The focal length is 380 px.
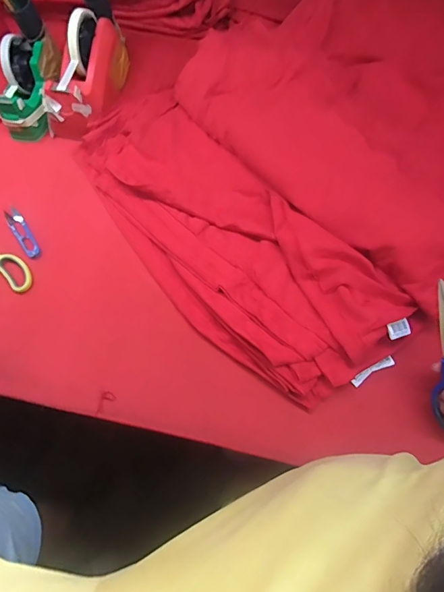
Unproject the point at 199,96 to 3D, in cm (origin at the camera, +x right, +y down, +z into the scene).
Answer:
(-3.6, -31.5, 60.4)

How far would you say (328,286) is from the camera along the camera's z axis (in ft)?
1.674

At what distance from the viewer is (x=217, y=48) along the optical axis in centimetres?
60.1

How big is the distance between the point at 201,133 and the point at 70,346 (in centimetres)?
39.0

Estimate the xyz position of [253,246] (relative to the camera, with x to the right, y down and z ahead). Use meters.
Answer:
(0.045, -0.072, 0.557)

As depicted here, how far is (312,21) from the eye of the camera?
2.139 feet

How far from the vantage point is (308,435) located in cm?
49.3

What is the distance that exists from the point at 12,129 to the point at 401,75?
64.0cm

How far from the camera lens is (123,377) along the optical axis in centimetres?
51.6

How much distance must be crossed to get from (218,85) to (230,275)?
29.8 centimetres

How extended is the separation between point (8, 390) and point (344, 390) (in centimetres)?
44.1

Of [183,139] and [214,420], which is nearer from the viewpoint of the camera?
[214,420]

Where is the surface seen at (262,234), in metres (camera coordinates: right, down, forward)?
(0.058, -0.088, 0.551)

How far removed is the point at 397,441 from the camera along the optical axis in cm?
48.7

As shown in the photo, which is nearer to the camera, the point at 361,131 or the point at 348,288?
the point at 348,288

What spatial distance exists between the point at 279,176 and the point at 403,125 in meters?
0.210

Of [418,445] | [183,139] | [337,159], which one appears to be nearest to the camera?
[418,445]

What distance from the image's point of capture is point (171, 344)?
0.531 meters

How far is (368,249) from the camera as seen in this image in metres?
0.514

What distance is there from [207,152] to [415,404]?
0.474 metres

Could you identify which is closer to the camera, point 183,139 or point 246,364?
point 246,364

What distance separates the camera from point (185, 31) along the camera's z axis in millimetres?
700

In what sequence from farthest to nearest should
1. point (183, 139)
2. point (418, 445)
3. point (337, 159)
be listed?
point (183, 139) → point (337, 159) → point (418, 445)
